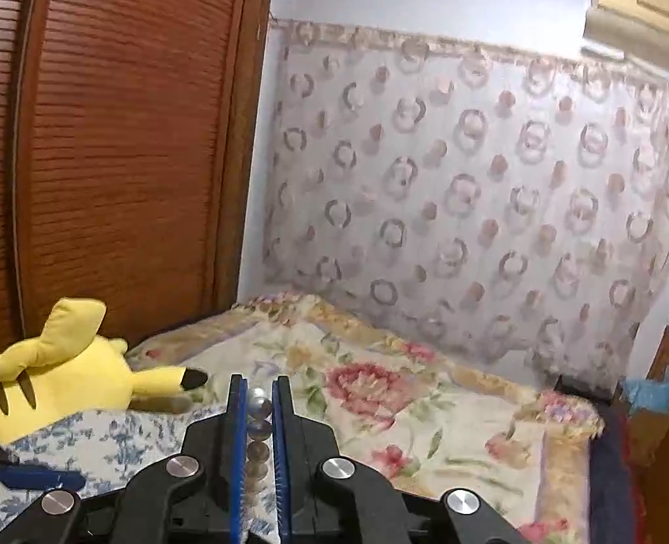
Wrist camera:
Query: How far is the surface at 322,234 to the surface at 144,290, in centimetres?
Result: Around 127.3 cm.
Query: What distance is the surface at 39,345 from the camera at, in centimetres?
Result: It's about 54.4 cm away.
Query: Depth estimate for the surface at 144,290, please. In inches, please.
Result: Around 43.9 in.
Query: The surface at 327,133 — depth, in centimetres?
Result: Around 211.7 cm.
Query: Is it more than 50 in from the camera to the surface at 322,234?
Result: Yep.
